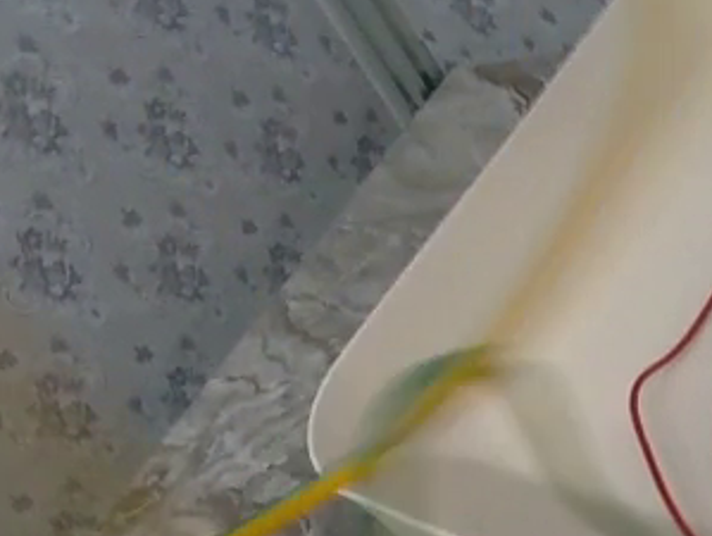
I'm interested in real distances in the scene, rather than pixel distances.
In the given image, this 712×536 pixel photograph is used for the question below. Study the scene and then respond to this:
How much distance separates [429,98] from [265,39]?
12.0 cm

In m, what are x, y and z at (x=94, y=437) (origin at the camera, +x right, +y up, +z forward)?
(-0.162, -0.107, 0.604)

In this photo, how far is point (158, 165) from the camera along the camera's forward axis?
630 millimetres

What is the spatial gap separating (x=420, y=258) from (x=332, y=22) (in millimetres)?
376

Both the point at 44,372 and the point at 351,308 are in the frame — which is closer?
the point at 351,308

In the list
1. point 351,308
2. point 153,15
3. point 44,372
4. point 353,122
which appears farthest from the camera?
point 353,122

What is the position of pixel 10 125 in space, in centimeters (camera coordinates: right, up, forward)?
(-19.3, 7.9, 57.1)

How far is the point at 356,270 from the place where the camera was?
0.57 m

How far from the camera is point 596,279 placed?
426mm

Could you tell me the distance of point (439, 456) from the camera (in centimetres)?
38.6

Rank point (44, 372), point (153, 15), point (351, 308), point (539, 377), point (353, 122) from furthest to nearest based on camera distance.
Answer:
point (353, 122) → point (153, 15) → point (44, 372) → point (351, 308) → point (539, 377)

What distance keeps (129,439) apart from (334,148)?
0.852 ft

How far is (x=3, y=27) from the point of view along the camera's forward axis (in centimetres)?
56.9

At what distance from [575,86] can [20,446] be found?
1.255 ft

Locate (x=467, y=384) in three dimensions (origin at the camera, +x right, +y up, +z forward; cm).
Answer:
(4.9, -5.1, 40.2)

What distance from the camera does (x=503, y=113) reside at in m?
0.61

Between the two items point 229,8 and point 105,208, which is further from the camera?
point 229,8

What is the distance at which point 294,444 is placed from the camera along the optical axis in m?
0.48

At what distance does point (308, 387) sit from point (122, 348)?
0.16 meters

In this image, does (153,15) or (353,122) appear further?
(353,122)

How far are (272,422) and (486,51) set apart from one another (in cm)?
33.9

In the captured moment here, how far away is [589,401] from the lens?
1.233ft

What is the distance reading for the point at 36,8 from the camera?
58.0cm
